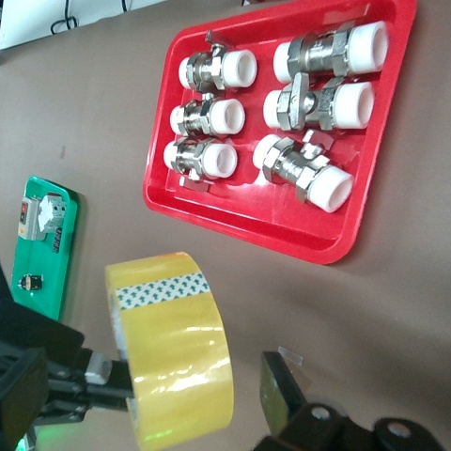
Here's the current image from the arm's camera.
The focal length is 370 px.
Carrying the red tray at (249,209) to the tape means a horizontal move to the left in the frame.
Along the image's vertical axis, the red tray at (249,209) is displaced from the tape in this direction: up.
